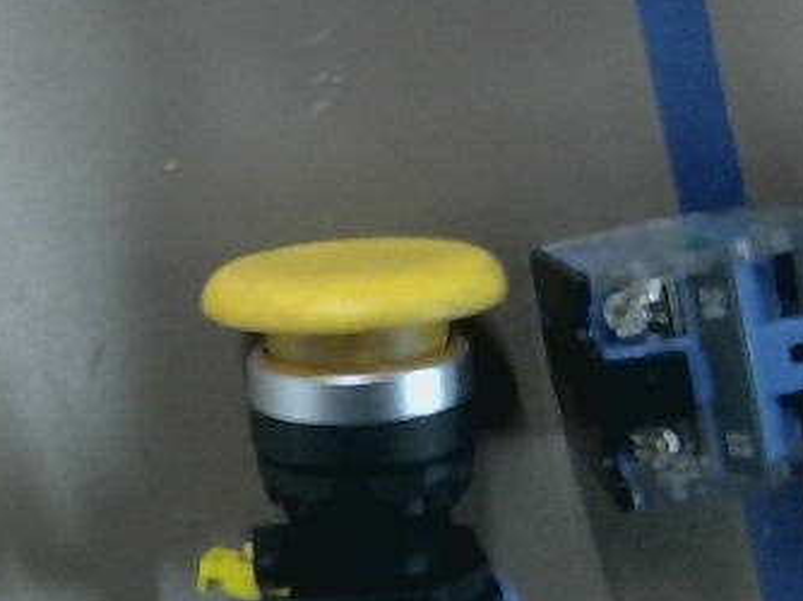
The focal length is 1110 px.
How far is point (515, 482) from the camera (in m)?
0.167
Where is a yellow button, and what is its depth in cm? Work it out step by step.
Pixel: (340, 284)
Edges: (202, 295), (507, 277)
Size in the image = √((507 − 202)² + (295 − 277)²) = 306 px
Real size ≈ 3.8 cm
Distance = focal length × real size ÷ size in the image = 1110 × 3.8 ÷ 306 = 13.8 cm
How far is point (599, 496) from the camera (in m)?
0.168
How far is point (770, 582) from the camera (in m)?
0.170
